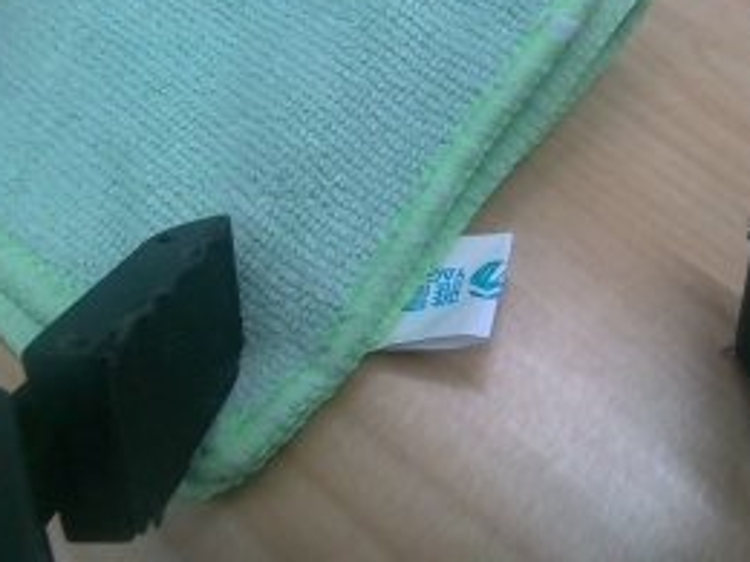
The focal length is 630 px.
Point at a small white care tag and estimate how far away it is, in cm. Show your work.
Position in the image: (445, 324)
Endpoints: (428, 351), (503, 234)
Apparent size = sqrt((503 - 428)^2 + (351 - 234)^2) = 139 px
Real size ≈ 2.3 cm
Depth = focal length * real size / apparent size = 630 * 2.3 / 139 = 10.4 cm
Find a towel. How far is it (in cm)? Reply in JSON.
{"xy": [284, 50], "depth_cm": 10.0}
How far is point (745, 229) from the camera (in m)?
0.110
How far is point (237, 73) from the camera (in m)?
0.100
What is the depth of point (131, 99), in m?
0.103
